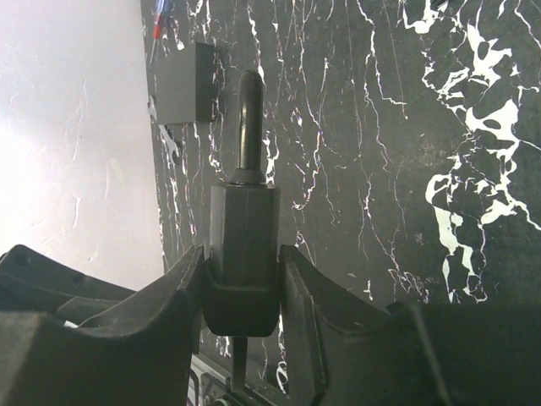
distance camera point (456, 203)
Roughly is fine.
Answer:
9 in
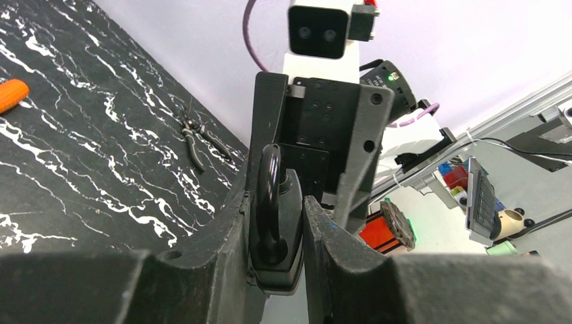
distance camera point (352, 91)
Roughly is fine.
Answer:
8 in
